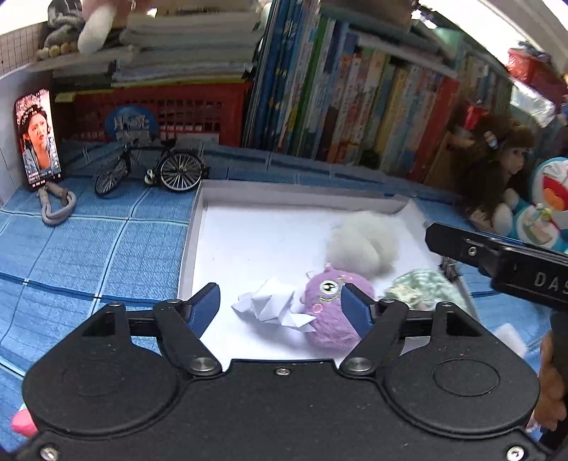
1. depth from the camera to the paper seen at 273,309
approximately 20.8 centimeters
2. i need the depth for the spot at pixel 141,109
approximately 34.6 centimeters
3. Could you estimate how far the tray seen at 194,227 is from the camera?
approximately 27.1 centimeters
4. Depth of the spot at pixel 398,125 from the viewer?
approximately 44.9 centimeters
